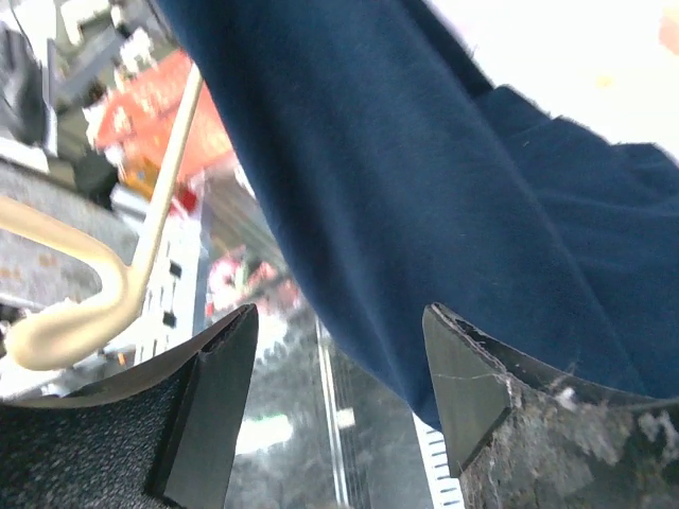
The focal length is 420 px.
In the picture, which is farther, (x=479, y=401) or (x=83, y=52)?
(x=83, y=52)

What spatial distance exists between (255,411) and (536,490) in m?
0.533

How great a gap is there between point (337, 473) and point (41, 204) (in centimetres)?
226.2

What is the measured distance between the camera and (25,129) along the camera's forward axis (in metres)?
0.497

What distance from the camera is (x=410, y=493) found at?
417 mm

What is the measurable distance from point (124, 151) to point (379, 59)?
2.394 feet

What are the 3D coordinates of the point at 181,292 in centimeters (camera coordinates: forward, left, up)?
(75.2, 29.3, -6.0)

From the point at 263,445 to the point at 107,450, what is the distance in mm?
513

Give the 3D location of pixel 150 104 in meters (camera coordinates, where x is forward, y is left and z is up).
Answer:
(0.957, 0.449, 0.360)

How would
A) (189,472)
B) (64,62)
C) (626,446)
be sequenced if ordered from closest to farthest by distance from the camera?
(626,446), (189,472), (64,62)

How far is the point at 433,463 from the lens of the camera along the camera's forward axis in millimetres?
419

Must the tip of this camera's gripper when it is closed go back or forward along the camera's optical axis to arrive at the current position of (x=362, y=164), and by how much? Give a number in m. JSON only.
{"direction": "forward", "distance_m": 0.060}

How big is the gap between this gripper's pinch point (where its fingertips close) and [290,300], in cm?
48.4

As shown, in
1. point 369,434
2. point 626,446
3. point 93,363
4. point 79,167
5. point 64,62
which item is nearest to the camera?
point 626,446

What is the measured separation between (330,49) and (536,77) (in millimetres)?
533

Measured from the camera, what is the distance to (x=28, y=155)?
1.750 feet

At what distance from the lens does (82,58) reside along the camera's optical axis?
2.161 feet

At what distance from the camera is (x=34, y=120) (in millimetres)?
490

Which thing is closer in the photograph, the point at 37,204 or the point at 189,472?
the point at 189,472

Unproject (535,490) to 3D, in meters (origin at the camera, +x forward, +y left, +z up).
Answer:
(0.068, -0.032, -0.039)

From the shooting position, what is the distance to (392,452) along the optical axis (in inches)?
17.53

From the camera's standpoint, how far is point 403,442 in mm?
445

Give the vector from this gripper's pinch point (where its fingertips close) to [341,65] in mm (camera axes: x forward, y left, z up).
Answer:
(58, 0, 116)

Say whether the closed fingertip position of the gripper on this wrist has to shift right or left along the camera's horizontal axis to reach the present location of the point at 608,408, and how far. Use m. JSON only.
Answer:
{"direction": "right", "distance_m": 0.031}

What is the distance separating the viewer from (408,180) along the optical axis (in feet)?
0.675

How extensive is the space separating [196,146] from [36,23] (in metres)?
0.393
